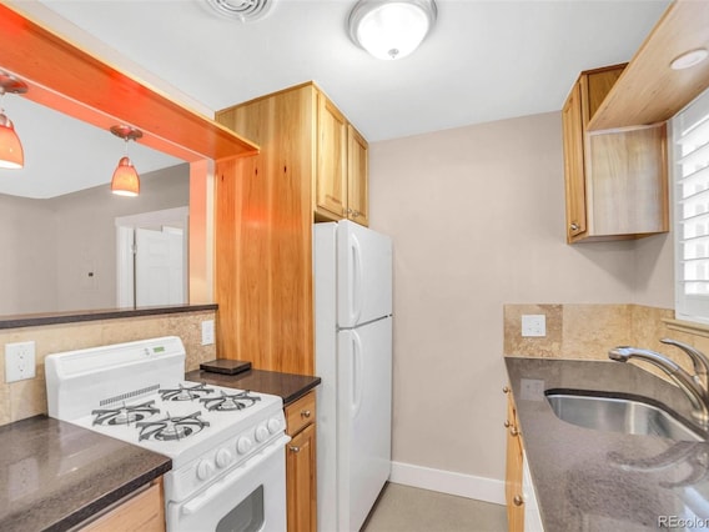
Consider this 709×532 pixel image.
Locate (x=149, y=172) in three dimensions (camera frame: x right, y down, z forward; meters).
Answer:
(-1.63, -0.74, 2.57)

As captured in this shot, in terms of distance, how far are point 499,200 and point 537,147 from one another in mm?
384

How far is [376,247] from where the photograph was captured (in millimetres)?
2057

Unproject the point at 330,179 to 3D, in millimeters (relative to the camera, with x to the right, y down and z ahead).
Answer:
(-142, -493, 1894)

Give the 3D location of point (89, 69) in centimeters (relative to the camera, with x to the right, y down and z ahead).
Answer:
(-96, -71, 116)

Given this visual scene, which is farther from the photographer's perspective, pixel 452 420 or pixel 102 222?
pixel 102 222

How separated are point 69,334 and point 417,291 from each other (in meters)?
1.94

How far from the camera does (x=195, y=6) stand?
1.23 metres

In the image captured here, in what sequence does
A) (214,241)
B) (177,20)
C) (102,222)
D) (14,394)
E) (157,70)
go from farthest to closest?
(102,222) > (214,241) > (157,70) > (177,20) > (14,394)

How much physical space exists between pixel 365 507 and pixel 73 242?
3400mm

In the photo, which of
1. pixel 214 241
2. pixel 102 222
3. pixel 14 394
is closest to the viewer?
pixel 14 394

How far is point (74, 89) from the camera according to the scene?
126 cm

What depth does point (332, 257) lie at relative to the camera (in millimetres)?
1701

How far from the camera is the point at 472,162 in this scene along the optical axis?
230cm

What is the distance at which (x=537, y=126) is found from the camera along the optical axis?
218 cm

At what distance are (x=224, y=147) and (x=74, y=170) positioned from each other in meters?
1.65

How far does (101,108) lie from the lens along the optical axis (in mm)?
1405

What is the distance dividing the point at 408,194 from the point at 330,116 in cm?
82

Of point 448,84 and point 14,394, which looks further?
point 448,84

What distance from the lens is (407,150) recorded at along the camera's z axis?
8.01 ft

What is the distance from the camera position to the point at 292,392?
147 centimetres

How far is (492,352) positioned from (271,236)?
1590mm
